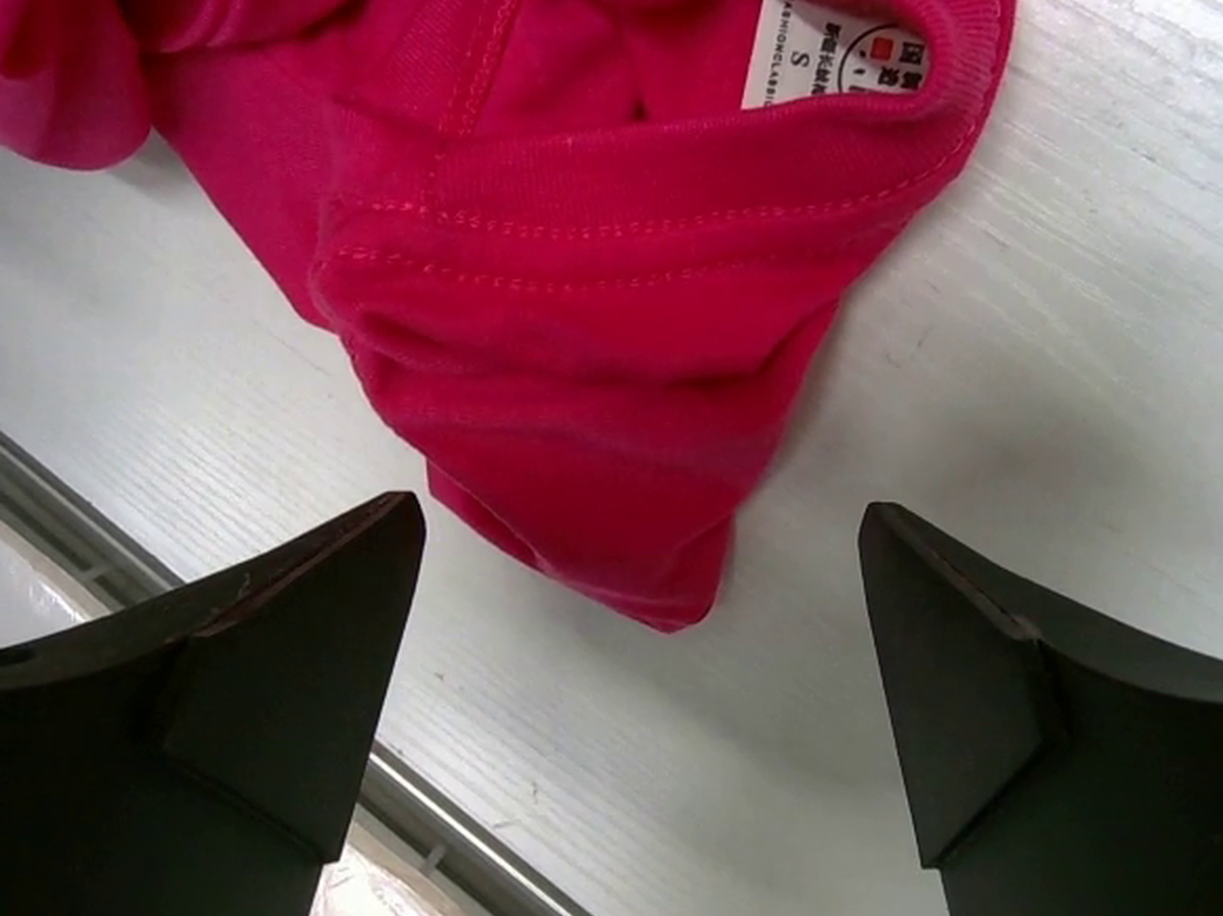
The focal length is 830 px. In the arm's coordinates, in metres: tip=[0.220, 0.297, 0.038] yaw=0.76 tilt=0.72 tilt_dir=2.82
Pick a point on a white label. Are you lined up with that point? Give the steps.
White label: pixel (810, 51)
Spot straight below the gripper: (644, 519)
Offset right in the image ≈ 0.025 m
Offset up in the image ≈ 0.080 m
Image right, in the arm's axes = (cos(yaw), sin(yaw)) = (cos(0.76), sin(0.76)) = (0.725, 0.689)
Image up, in the arm's axes = (-sin(yaw), cos(yaw)) = (-0.689, 0.725)
Move = offset right × image right + offset up × image up = 0.025 × (0.725, 0.689) + 0.080 × (-0.689, 0.725) = (-0.037, 0.075) m
New position = tip + move = (0.220, 0.297) + (-0.037, 0.075) = (0.183, 0.372) m
Length of the move = √((-0.037)² + 0.075²) = 0.084 m
Lined up (within 0.02 m)? 0.084 ≥ 0.02, so no
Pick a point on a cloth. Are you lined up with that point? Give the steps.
Cloth: pixel (469, 127)
Spot straight below the gripper: (644, 519)
Offset right in the image ≈ -0.032 m
Offset up in the image ≈ 0.069 m
Image right, in the arm's axes = (cos(yaw), sin(yaw)) = (cos(0.76), sin(0.76)) = (0.725, 0.689)
Image up, in the arm's axes = (-sin(yaw), cos(yaw)) = (-0.689, 0.725)
Move = offset right × image right + offset up × image up = -0.032 × (0.725, 0.689) + 0.069 × (-0.689, 0.725) = (-0.071, 0.028) m
New position = tip + move = (0.220, 0.297) + (-0.071, 0.028) = (0.149, 0.325) m
Length of the move = √((-0.071)² + 0.028²) = 0.076 m
Lined up (within 0.02 m)? 0.076 ≥ 0.02, so no
